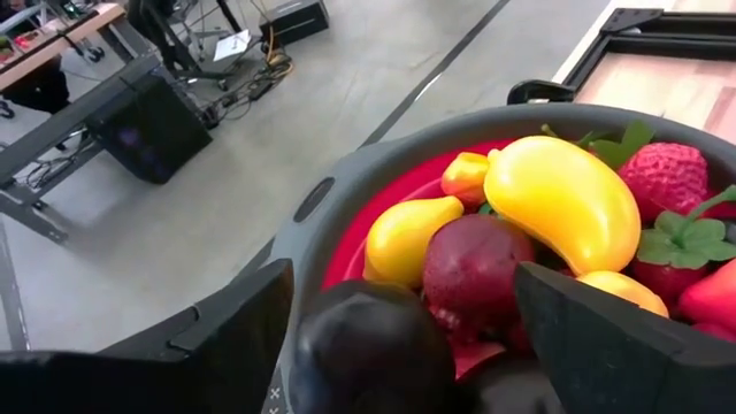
1. To keep a tool well away from the yellow pear, on which side of the strawberry at 666,178 should it wait, right or left in the image?
A. right
B. left
A
2. In a copy of this image mirrored top-to-bottom, is the dark maroon plum to the right or left of the strawberry at 666,178?
A. left
B. right
A
3. When a scanner sweeps this picture from top to bottom, does it reach the strawberry at 666,178 earlier than the dark maroon plum?
A. yes
B. no
A
